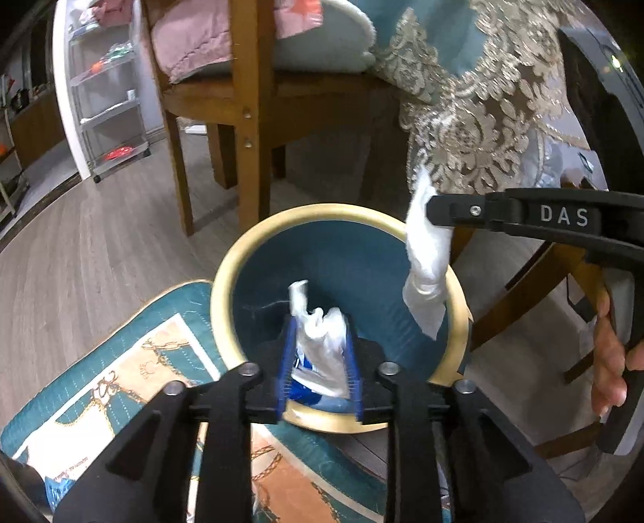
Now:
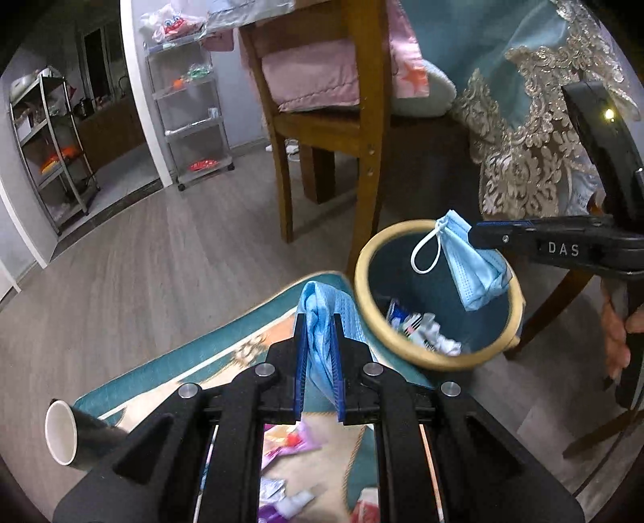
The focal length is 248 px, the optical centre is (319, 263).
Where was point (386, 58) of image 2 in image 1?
out of view
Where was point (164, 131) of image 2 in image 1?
[79, 119]
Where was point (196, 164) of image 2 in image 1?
[112, 153]
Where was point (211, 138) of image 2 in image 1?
[131, 123]
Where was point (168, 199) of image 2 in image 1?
[83, 194]
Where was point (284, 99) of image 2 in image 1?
[168, 67]
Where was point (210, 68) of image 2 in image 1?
[130, 47]
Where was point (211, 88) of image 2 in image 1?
[131, 68]
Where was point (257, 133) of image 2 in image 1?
hidden
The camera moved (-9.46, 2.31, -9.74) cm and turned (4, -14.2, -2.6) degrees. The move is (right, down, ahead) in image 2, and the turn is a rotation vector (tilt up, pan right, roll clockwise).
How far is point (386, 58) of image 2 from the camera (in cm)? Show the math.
In image 1: out of view, so can't triangulate
Estimated depth ≈ 23.3 cm
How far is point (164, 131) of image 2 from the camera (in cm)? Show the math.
In image 1: (79, 119)
Lens distortion: too large to triangulate
Estimated depth ≈ 93.9 cm
